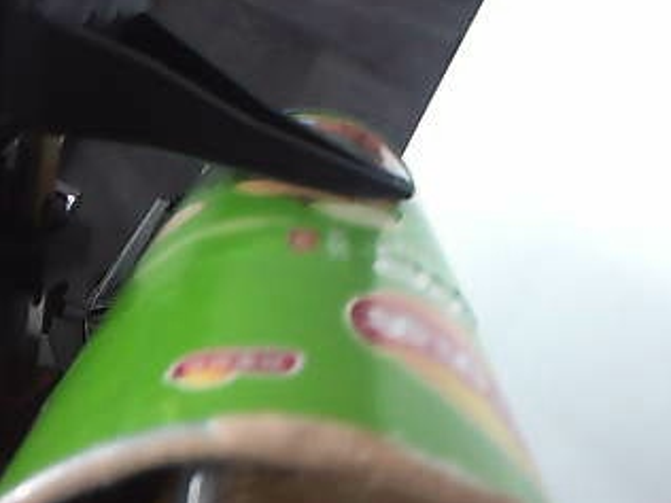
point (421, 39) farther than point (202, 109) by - 63 in
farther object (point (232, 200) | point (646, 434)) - point (646, 434)
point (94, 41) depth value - 7 in
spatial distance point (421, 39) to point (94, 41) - 66 in
